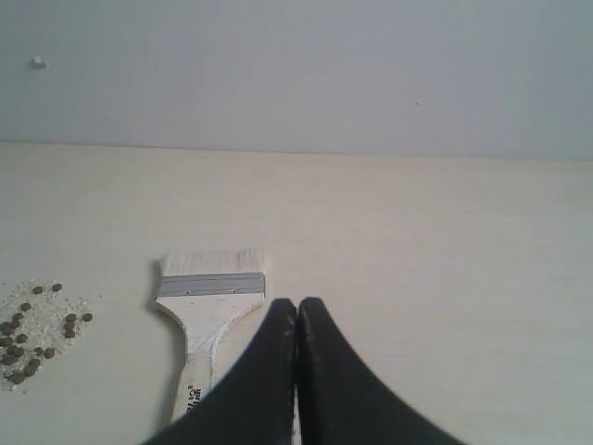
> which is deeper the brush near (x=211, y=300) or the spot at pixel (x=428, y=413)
the brush near (x=211, y=300)
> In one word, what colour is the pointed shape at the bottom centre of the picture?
Black
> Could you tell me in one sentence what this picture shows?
A flat, wide paintbrush lies on a pale surface beside a scatter of small dark bits, with a plain greyish backdrop behind and a dark pointed gripper poking in from below.
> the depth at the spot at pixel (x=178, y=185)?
595 millimeters
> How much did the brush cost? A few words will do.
Can't tell from the photo.
